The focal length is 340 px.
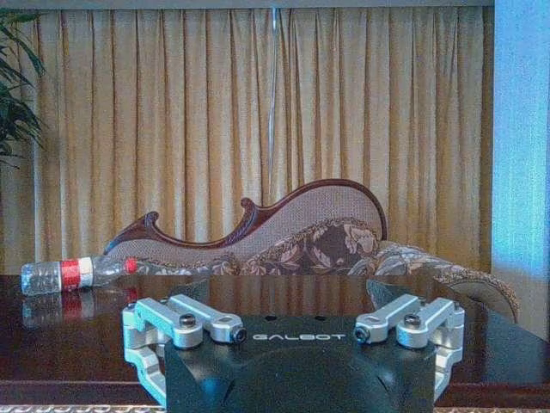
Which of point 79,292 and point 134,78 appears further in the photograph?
point 134,78

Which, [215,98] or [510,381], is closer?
[510,381]

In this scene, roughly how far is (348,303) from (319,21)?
2444 mm

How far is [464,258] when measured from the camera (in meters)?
2.51

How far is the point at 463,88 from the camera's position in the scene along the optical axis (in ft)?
8.16

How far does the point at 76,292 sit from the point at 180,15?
2408 millimetres

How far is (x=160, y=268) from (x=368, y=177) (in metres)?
1.62

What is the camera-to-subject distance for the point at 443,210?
8.276 ft

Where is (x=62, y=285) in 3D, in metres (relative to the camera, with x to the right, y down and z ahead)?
(-0.408, 0.149, 0.651)

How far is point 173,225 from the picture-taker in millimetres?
2494

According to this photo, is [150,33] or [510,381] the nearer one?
[510,381]

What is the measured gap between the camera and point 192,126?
247.0 centimetres

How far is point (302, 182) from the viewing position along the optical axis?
250.0 centimetres

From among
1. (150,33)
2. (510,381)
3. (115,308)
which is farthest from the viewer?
(150,33)

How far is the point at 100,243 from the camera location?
2535mm

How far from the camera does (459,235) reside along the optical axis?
8.305 feet

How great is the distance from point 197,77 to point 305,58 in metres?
0.81

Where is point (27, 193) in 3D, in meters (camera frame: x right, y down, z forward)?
(-1.816, -0.118, 2.484)

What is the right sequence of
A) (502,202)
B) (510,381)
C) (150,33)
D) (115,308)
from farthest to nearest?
(150,33)
(502,202)
(115,308)
(510,381)

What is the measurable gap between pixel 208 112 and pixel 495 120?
6.234 feet

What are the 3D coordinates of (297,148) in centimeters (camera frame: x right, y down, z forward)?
(19.5, -45.1, 250.7)

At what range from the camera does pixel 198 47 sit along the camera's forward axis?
2.45m

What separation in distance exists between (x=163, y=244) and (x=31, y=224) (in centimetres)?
128.6
